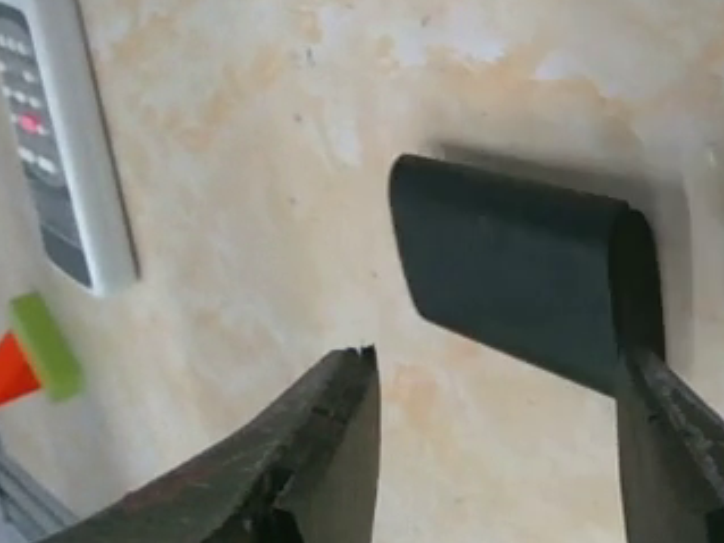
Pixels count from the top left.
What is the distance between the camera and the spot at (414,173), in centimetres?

20.0 cm.

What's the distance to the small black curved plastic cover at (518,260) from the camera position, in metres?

0.177 m.

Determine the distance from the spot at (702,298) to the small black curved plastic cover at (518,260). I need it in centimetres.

3.4 cm.

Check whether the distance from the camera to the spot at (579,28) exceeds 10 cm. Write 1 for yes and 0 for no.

1

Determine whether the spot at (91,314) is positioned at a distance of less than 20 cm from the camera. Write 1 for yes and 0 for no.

0

